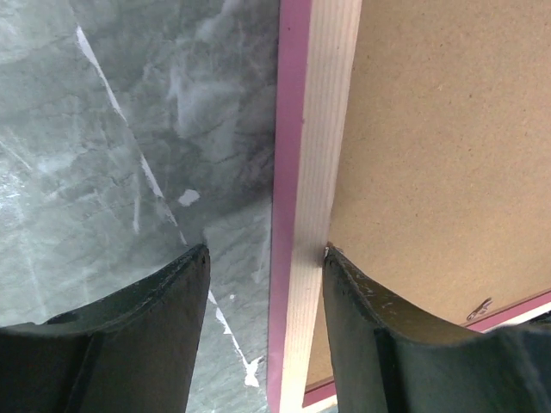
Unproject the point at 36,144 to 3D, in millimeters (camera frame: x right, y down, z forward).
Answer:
(-68, -18, 106)

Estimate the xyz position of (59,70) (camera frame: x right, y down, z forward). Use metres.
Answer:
(-0.057, -0.036, 0.098)

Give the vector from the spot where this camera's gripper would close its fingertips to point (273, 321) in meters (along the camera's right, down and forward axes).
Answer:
(0.003, 0.041, 0.042)

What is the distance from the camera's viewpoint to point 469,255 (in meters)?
0.231

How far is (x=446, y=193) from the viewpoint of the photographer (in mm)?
188

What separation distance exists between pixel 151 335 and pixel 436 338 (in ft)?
0.196

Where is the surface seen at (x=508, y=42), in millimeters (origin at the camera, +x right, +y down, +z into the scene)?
(94, -66, 147)

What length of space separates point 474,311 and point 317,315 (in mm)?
156

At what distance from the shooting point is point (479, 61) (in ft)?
0.484

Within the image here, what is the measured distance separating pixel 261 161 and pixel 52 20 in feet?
0.245

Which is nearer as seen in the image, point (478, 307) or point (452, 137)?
point (452, 137)

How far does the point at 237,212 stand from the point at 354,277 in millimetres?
59

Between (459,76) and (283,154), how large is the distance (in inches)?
3.14

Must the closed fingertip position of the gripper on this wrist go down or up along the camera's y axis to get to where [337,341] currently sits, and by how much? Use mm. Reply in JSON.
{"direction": "down", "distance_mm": 22}

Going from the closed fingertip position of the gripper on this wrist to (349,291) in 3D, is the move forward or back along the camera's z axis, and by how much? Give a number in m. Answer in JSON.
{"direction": "back", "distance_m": 0.052}

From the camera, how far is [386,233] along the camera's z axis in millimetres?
188

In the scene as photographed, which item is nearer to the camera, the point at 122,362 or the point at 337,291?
the point at 122,362

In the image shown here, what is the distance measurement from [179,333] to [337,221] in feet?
0.293

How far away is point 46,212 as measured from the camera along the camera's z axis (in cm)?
11.8

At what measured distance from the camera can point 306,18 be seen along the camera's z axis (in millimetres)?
104

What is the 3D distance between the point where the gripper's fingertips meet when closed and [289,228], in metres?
0.014

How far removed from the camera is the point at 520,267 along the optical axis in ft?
0.882

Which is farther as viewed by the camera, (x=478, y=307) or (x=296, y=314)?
(x=478, y=307)

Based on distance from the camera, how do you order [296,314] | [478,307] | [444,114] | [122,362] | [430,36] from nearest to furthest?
[122,362], [430,36], [444,114], [296,314], [478,307]

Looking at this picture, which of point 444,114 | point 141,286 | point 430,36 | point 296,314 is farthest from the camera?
point 296,314

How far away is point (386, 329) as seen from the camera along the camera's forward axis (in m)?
0.069

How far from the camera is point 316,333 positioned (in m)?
0.213
